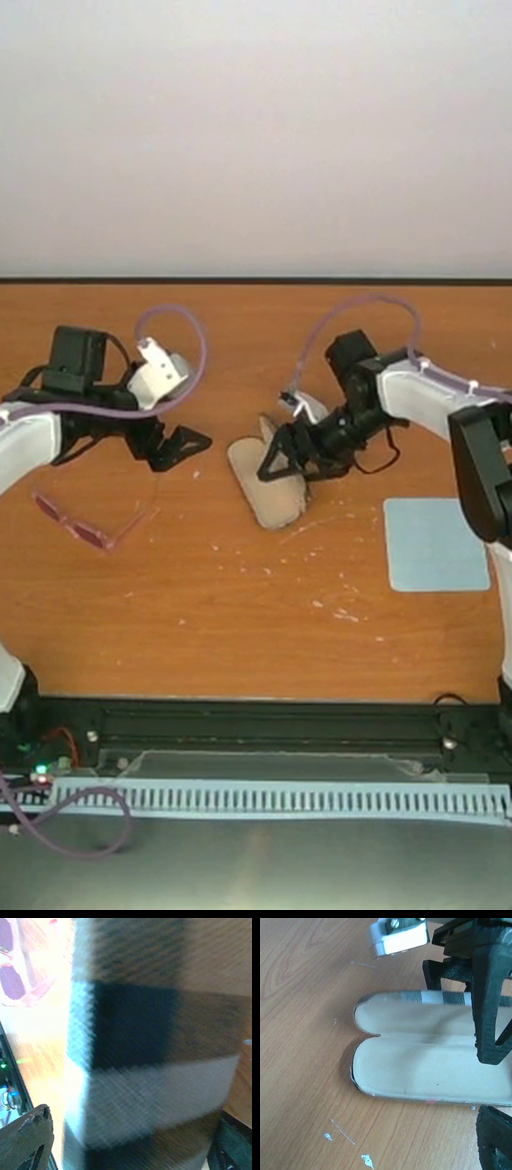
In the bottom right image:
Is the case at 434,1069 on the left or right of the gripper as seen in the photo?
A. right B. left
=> A
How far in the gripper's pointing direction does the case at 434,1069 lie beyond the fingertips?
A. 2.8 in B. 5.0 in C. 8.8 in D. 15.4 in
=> B
